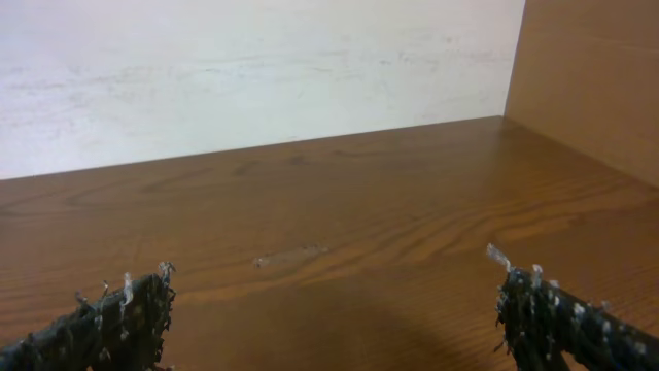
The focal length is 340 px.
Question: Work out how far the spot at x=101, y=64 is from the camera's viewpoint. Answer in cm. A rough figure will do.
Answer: 49 cm.

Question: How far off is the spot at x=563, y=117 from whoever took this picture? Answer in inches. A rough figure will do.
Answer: 22 in.

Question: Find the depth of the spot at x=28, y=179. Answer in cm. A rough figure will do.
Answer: 53 cm.

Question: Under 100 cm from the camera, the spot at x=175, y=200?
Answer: Yes.

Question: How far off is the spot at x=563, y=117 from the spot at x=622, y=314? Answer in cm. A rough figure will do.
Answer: 40 cm.

